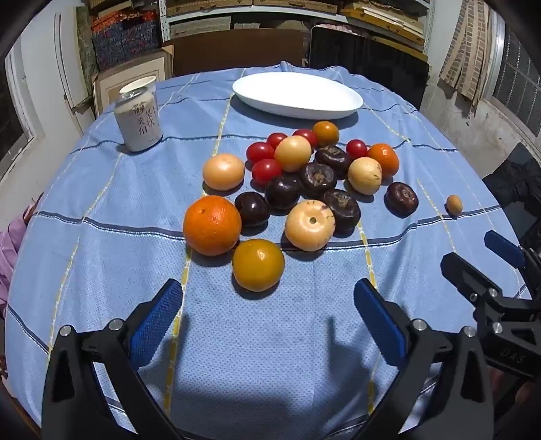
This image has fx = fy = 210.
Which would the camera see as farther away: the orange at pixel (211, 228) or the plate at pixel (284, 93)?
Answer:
the plate
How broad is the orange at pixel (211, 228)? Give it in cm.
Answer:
approximately 4.3 cm
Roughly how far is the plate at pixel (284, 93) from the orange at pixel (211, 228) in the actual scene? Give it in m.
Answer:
approximately 0.372 m
